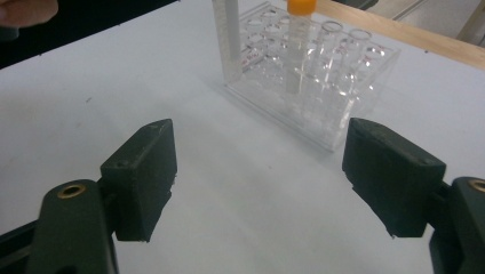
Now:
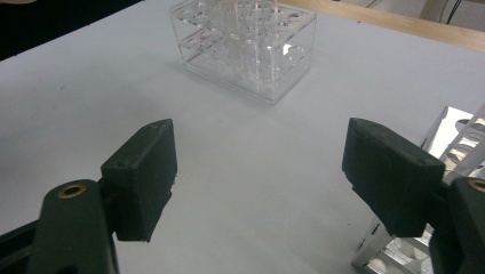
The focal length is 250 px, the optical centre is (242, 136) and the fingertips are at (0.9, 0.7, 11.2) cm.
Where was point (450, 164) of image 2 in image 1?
out of view
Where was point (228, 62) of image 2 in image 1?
[282, 94]
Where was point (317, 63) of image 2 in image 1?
[383, 102]
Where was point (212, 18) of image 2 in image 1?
[270, 43]
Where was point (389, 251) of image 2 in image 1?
out of view
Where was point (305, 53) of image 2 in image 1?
[376, 92]
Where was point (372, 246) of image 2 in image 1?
out of view
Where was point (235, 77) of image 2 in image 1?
[287, 111]
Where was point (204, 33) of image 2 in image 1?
[256, 56]
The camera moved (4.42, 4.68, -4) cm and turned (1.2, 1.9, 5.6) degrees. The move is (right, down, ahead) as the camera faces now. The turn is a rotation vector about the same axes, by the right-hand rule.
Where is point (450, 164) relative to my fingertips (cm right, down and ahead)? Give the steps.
In image 1: out of view, so can't triangulate
Estimated depth ~ 13.4 cm
Right of the camera ~ 11.3 cm
Down from the camera ~ 1.5 cm
From the fingertips = (right, down, depth) - fingertips = (11.3, 1.5, 13.4) - (0.9, 0.7, 11.2) = (10.4, 0.8, 2.2) cm
Is that point where the fingertips would close? no
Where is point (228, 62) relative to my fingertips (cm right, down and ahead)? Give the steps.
In image 1: (282, 94)
Lens distortion: small
Corrected for the turn = (282, 94) rotated by (-1.2, -1.9, -5.6) degrees = (269, 96)
Parallax in x = 269 - 228 = 41 px
Pixels from centre = 269 - 242 = 27 px
Depth = (focal length * move right - pixels from centre * move ahead) / parallax = (250 * 4.42 - 27 * (-4)) / 41 = (1105 - (-108)) / 41 = 1213 / 41 = 29.6 cm
Right of the camera ~ -1.7 cm
Down from the camera ~ -8.9 cm
From the fingertips = (right, down, depth) - fingertips = (-1.7, -8.9, 29.6) - (0.9, 0.7, 11.2) = (-2.6, -9.6, 18.4) cm
Is that point where the fingertips would close? no
